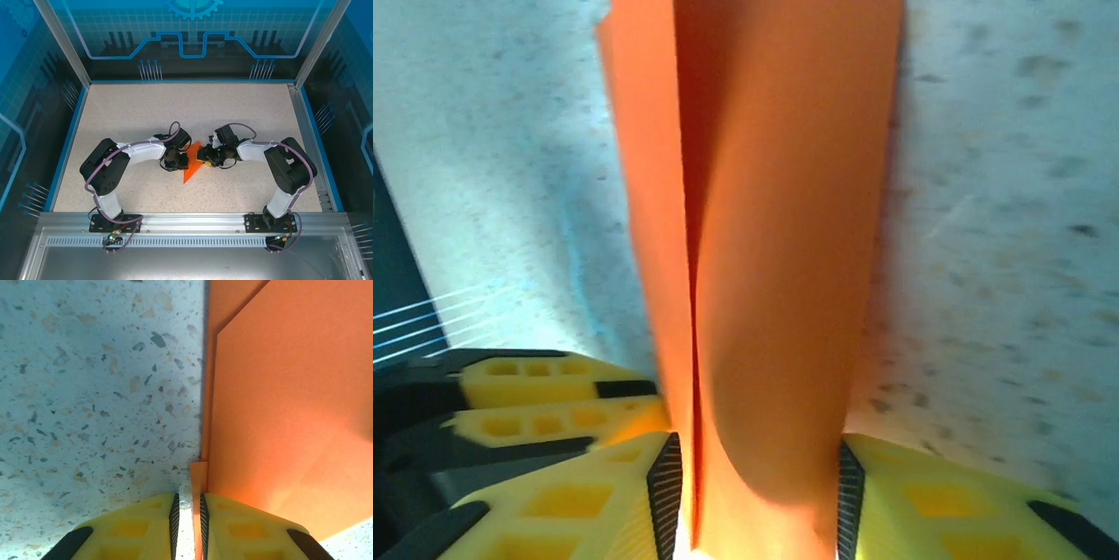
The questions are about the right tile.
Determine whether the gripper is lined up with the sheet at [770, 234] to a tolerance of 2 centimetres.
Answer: no
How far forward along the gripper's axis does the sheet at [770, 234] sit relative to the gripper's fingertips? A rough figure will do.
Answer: 0.02 metres more.
